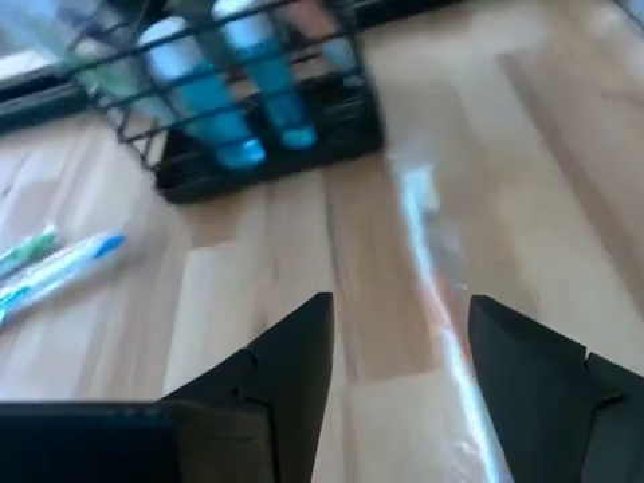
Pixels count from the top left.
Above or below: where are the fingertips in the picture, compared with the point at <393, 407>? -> above
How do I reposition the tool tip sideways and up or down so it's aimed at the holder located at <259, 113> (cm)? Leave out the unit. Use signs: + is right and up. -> (-7.5, +4.1)
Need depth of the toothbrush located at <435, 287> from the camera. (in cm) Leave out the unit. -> 21.0
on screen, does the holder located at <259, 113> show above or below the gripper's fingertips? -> above
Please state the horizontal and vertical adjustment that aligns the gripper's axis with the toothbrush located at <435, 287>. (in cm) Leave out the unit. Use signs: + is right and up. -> (+2.2, -3.5)
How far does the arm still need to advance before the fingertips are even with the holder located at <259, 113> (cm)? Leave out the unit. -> 17.4
